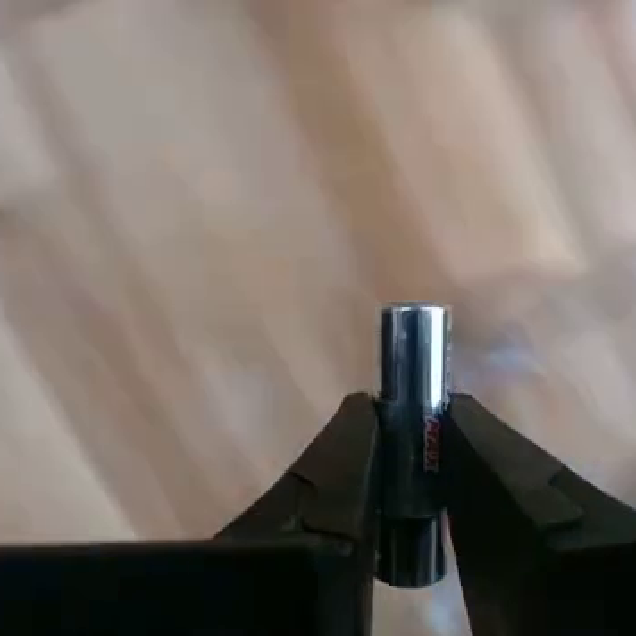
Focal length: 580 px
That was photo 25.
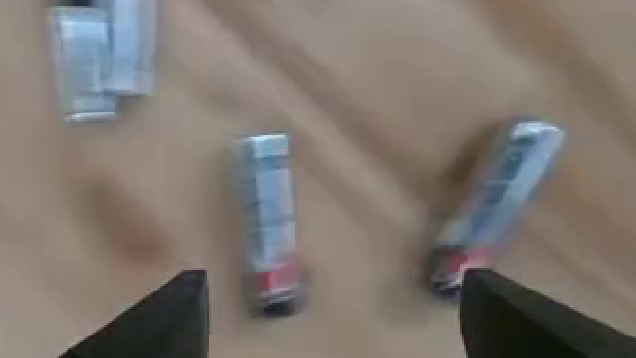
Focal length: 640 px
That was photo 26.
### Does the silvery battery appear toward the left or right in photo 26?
right

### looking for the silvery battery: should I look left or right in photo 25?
right

